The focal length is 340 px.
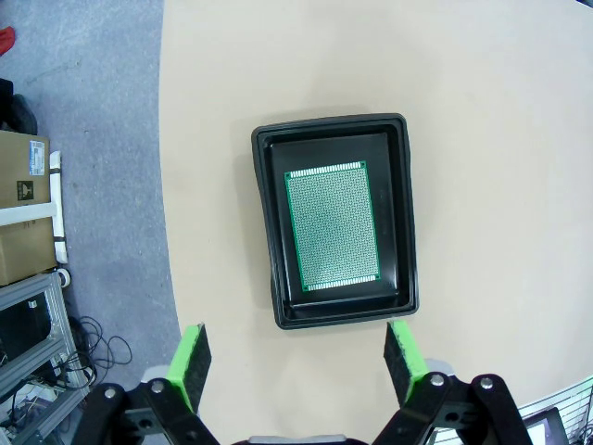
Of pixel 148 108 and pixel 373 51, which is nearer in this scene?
pixel 373 51

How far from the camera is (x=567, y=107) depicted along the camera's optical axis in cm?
30.2

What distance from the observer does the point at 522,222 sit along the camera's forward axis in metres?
0.32

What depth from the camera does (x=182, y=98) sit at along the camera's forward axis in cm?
31.1

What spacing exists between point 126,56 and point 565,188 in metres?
1.45

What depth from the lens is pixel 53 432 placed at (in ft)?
3.96

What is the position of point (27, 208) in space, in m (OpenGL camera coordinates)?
(-1.037, 0.074, -0.984)

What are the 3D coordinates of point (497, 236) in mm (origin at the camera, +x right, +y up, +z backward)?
(222, -11, -325)

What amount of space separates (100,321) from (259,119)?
1369 mm

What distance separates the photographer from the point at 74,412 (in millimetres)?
1290

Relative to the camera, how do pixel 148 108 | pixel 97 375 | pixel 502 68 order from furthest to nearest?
1. pixel 97 375
2. pixel 148 108
3. pixel 502 68

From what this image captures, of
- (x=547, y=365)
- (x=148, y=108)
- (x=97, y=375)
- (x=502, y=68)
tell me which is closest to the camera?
(x=502, y=68)

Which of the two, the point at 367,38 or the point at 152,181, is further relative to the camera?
the point at 152,181

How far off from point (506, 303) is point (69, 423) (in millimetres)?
2099

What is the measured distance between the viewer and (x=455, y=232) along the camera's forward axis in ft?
1.07

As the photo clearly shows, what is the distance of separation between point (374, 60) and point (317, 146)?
0.11 metres

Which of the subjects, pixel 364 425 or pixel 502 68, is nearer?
pixel 502 68

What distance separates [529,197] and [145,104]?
1.26m

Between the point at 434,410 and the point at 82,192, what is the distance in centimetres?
145.5

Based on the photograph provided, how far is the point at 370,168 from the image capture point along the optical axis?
313 millimetres

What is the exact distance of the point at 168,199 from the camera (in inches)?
12.78

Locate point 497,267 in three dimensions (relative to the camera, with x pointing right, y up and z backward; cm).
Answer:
(22.7, -4.5, -33.0)

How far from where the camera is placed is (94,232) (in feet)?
3.96
